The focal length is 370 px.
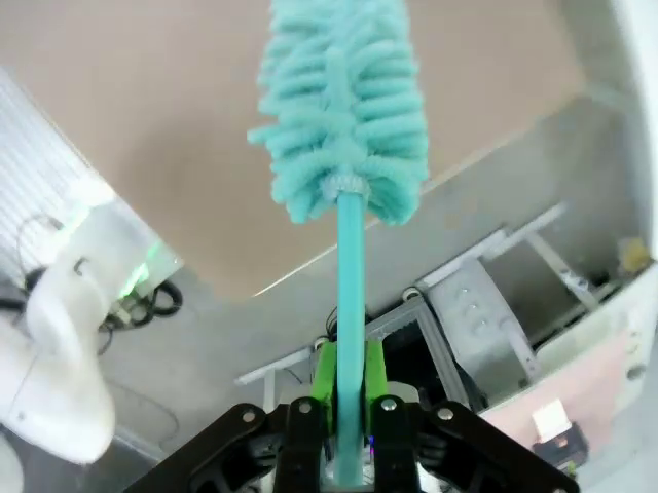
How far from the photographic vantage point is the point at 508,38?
1.135 feet

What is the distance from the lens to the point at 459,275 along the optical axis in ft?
5.19

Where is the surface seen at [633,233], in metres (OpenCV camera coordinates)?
(1.812, -0.124, 1.664)

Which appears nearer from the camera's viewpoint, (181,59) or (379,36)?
(379,36)

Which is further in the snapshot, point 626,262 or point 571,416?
point 626,262

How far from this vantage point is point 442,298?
61.35 inches

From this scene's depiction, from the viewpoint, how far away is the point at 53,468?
1224 millimetres

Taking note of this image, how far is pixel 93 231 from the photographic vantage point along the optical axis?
49.5cm

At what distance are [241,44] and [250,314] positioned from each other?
4.418ft

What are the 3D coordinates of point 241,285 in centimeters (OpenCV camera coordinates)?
(-12.1, 4.2, 50.1)

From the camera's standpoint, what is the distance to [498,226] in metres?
1.55

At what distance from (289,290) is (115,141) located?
1188mm

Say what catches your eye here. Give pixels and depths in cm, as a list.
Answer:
- teal duster [339, 114]: 12.5 cm

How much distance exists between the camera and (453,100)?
1.266 ft

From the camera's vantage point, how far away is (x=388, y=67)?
0.13 meters

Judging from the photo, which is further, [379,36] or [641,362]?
[641,362]

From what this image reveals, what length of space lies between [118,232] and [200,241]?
191 millimetres

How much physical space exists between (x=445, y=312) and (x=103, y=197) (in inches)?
52.57
